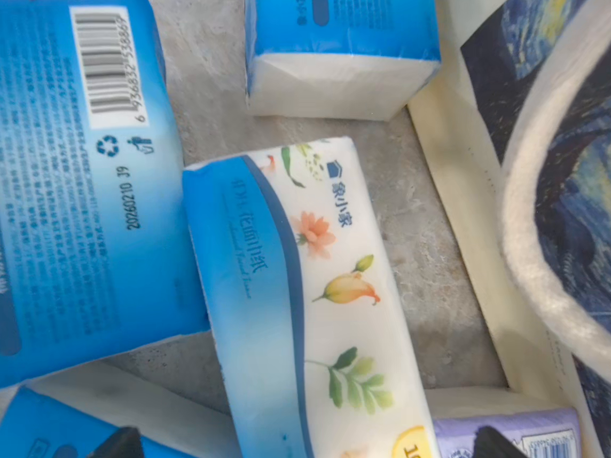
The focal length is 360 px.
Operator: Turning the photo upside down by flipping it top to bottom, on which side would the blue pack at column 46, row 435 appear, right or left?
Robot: left
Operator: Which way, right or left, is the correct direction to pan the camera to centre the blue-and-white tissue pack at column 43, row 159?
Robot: left
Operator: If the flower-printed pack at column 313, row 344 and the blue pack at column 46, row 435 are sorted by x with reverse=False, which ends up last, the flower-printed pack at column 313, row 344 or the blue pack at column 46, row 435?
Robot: the flower-printed pack
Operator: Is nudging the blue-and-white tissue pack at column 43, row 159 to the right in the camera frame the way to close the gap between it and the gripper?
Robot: yes
